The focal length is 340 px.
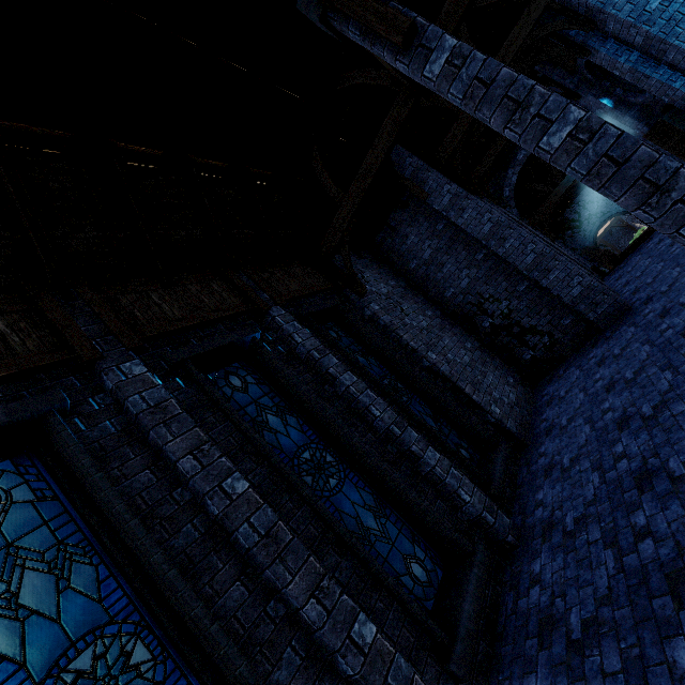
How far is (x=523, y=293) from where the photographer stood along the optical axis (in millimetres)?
10250

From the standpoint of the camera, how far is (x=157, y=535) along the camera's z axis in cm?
337

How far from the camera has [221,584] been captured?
10.9 ft

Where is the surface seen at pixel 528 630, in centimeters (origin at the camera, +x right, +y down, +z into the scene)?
(215, 335, 397)

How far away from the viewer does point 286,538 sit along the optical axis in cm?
367

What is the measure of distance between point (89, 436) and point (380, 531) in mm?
3874

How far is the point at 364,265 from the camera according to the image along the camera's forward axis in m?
11.1

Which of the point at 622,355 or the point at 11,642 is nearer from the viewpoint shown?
the point at 11,642

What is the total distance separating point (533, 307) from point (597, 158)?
24.3 ft

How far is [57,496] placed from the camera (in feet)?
11.2

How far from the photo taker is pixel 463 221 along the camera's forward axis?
1026cm

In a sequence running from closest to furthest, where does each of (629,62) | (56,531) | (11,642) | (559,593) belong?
(11,642), (56,531), (559,593), (629,62)

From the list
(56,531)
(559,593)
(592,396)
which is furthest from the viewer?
(592,396)

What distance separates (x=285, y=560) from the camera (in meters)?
3.52

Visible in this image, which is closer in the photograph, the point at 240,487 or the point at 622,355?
the point at 240,487

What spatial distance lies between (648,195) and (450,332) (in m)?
7.21

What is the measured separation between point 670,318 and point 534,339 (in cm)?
375

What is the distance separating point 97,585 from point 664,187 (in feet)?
21.4

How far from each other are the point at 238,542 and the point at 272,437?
1705 mm

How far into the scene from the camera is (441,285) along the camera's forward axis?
11.4m

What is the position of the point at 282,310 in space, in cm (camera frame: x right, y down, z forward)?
(-120, -62, 677)

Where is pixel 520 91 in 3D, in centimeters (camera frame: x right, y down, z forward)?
(192, -270, 369)

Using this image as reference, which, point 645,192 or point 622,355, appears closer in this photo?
point 645,192
